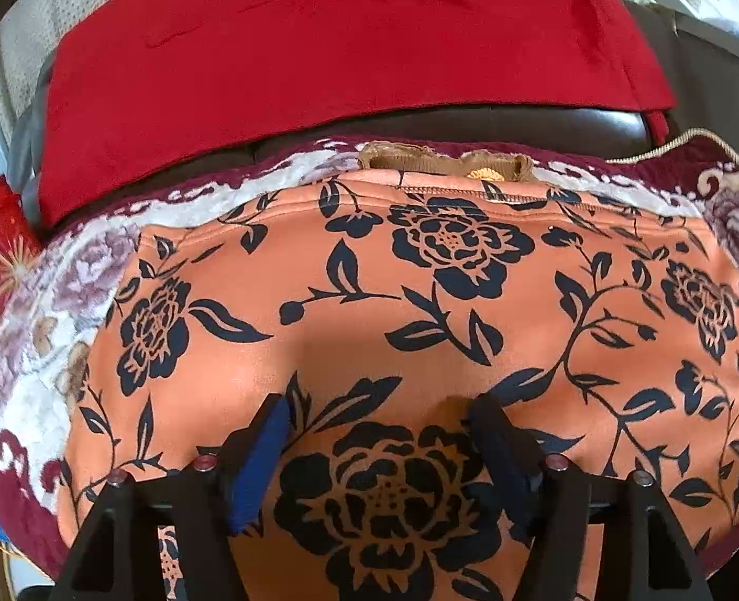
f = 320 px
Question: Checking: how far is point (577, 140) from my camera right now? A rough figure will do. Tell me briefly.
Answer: Point (577, 140) has a depth from the camera of 32 centimetres.

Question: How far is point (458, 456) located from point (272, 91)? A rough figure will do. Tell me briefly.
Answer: The segment joining point (458, 456) and point (272, 91) has a length of 43 centimetres.

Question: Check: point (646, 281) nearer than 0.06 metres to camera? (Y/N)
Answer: N

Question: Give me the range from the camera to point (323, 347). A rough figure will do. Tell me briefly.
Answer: In this image, the depth of point (323, 347) is roughly 12 centimetres.

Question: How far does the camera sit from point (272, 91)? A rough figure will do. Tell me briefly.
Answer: The distance between the lens and point (272, 91) is 34 centimetres.

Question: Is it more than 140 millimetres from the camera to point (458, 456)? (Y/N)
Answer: N

